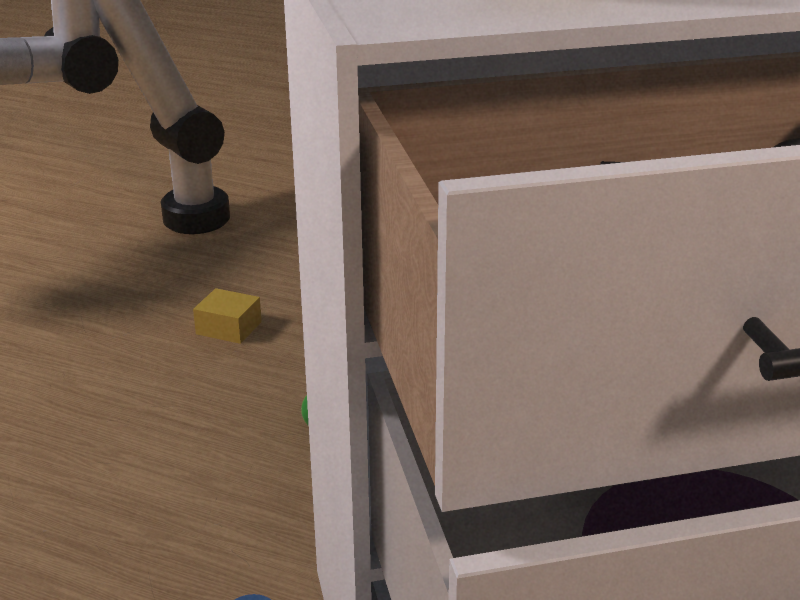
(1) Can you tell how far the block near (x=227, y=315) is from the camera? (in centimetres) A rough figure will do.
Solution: 122cm
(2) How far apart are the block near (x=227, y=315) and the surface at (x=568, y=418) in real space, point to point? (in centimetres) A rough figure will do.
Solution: 79cm
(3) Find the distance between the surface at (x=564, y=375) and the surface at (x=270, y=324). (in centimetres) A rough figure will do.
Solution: 83cm
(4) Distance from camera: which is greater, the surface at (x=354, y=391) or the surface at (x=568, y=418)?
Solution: the surface at (x=354, y=391)
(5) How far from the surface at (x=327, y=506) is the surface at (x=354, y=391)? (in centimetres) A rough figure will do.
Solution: 20cm
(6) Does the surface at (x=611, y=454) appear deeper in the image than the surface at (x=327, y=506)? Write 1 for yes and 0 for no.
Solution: 0
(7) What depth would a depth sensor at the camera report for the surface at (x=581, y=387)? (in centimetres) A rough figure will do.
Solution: 46cm
